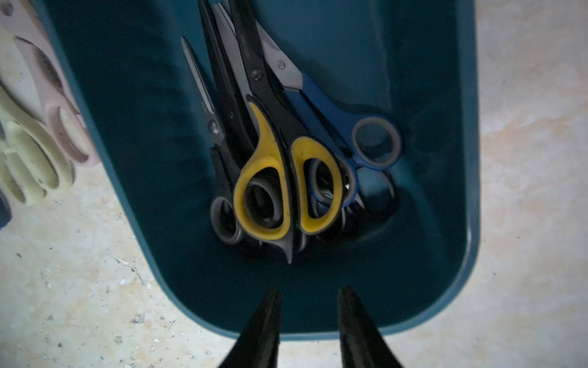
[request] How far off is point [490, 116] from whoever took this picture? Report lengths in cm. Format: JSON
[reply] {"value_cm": 12.8}
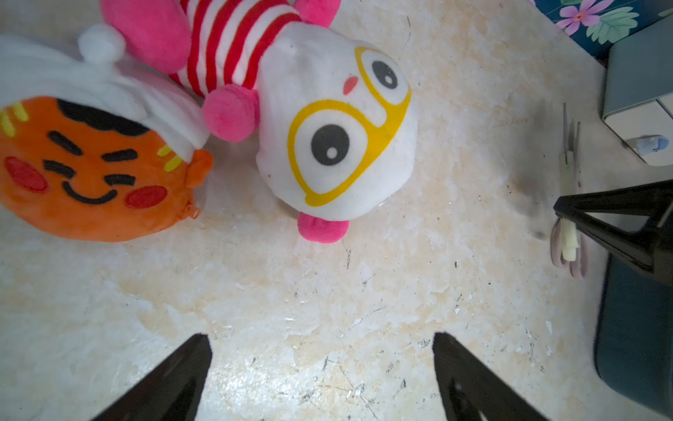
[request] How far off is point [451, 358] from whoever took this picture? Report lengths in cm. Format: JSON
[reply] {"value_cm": 8.4}
